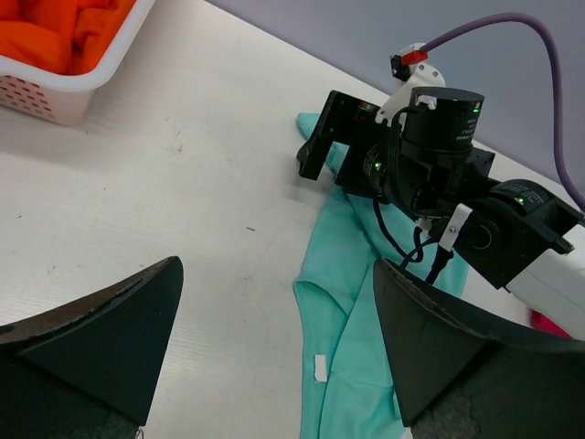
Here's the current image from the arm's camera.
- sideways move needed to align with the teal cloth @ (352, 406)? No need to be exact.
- Close to 7 centimetres right.
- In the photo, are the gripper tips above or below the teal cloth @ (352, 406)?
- The gripper tips appear above the teal cloth @ (352, 406) in the photo.
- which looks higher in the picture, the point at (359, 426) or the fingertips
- The fingertips are higher in the picture.
